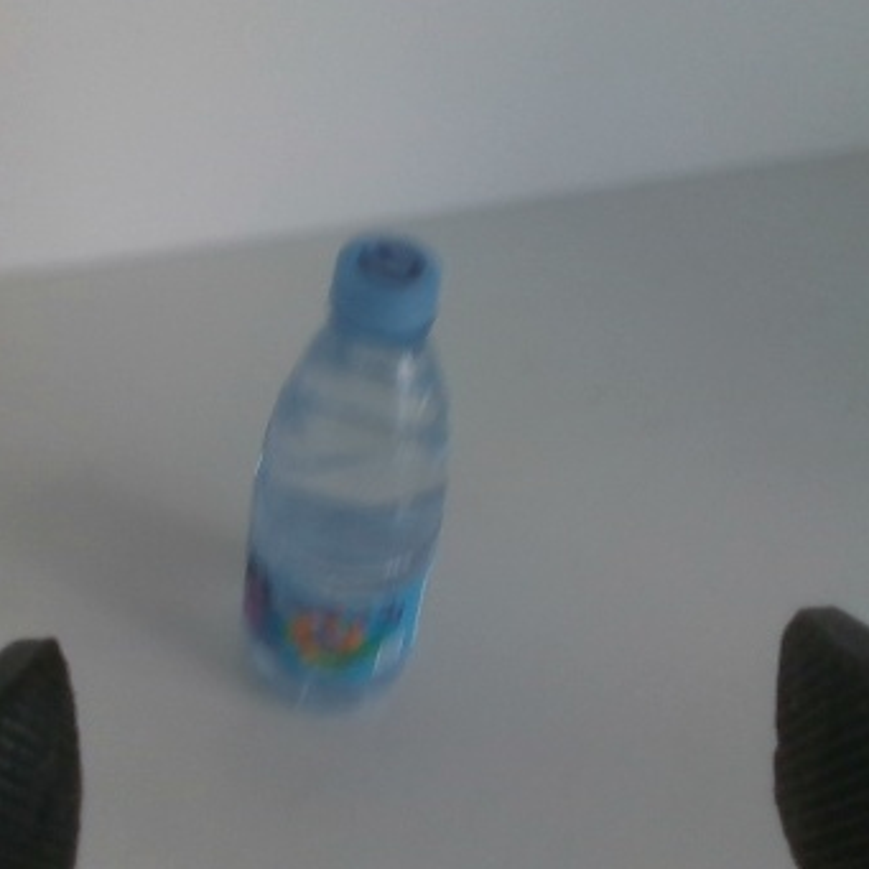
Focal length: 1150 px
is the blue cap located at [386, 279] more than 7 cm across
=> No
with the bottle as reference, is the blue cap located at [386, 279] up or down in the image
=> up
